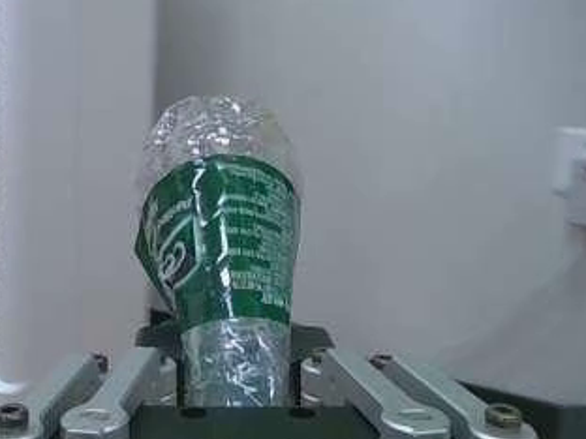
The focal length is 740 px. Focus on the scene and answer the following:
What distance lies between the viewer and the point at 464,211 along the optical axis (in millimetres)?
1057

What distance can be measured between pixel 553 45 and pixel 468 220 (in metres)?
0.254

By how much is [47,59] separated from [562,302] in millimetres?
724

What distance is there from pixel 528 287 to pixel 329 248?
0.286 m

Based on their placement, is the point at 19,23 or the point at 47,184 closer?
the point at 19,23

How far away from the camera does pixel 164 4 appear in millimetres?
1205

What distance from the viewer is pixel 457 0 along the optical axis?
101.4cm

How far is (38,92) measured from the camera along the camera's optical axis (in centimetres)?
75.1

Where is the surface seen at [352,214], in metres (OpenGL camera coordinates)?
(0.085, 0.009, -1.129)

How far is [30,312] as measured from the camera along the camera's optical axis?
78.9 cm

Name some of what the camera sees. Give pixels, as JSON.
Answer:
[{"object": "bottle", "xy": [218, 242]}]

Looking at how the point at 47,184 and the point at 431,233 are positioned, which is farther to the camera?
the point at 431,233

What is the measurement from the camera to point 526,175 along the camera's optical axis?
1.015 m

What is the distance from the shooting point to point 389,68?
1068 mm

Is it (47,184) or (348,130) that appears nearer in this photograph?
(47,184)

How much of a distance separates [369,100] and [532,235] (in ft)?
0.950

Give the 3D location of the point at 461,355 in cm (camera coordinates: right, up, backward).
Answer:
(23.2, -19.0, -109.1)

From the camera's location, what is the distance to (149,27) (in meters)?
0.931
